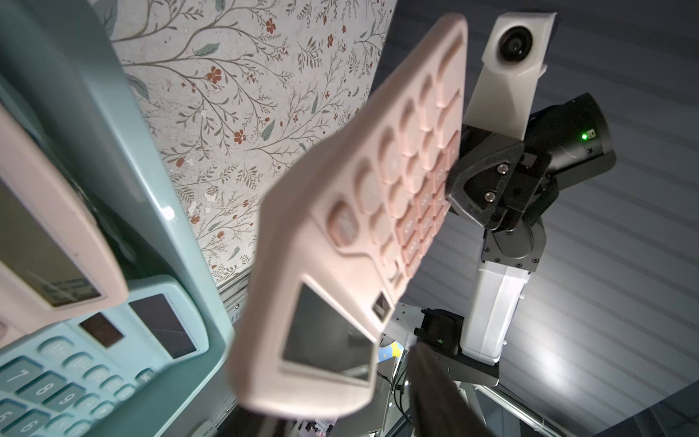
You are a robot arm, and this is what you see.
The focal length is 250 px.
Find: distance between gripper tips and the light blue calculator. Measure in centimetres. 17.9
